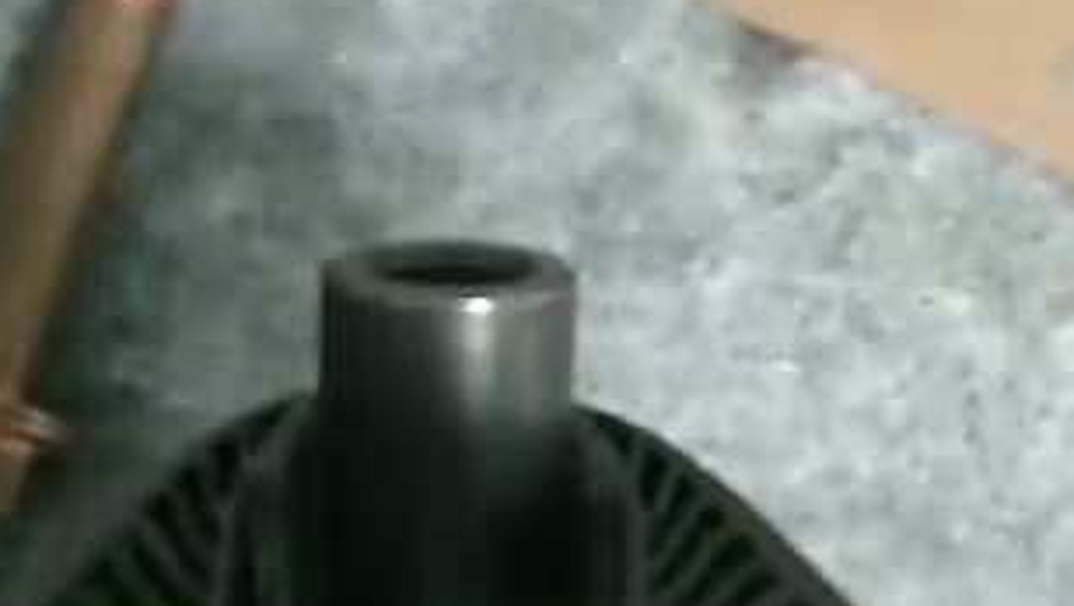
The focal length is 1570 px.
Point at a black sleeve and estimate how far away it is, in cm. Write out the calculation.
Location: (449, 359)
Opposite edges: (288, 529), (590, 491)
Span in the image = √((590 − 288)² + (529 − 491)²) = 304 px
Real span ≈ 2.2 cm
Depth = focal length × real span / span in the image = 1570 × 2.2 / 304 = 11.4 cm
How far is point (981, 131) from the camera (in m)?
0.159
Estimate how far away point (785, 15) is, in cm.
15.3
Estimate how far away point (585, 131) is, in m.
0.155
